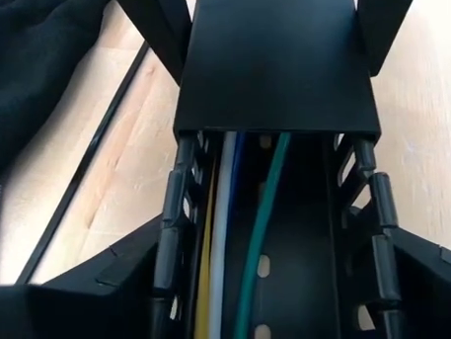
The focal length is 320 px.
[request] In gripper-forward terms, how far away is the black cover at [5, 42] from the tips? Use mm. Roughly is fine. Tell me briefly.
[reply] That'd be 70 mm.
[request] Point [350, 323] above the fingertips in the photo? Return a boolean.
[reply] False.
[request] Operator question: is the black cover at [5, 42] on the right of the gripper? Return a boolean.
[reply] False
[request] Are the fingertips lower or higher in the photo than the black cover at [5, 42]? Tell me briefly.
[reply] In the photo, the fingertips appear lower than the black cover at [5, 42].
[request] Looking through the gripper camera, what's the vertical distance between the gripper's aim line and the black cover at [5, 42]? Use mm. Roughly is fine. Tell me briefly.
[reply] Just 58 mm up.
